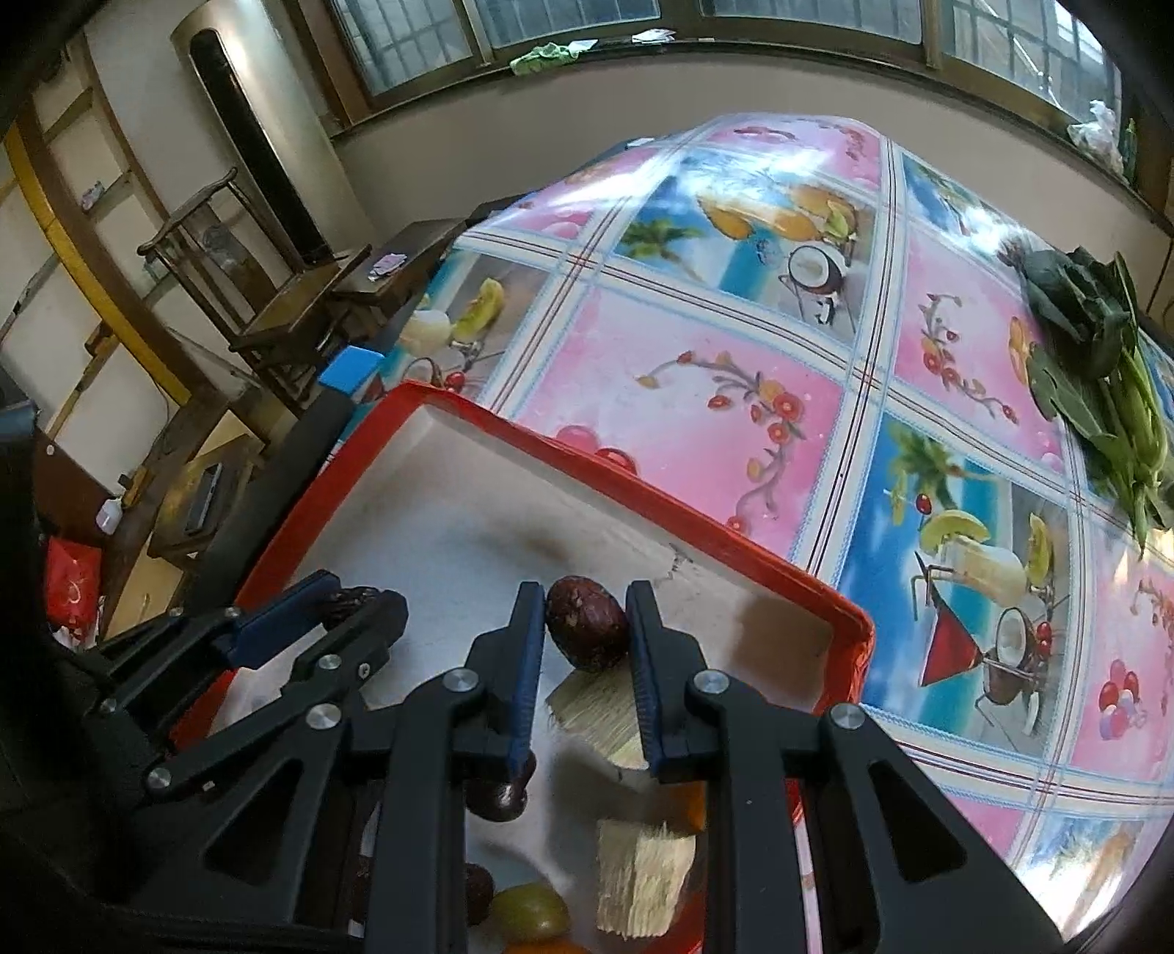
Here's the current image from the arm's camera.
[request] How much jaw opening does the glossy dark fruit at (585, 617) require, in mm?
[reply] About 19 mm.
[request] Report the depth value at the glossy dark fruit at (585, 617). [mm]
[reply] About 107 mm from the camera.
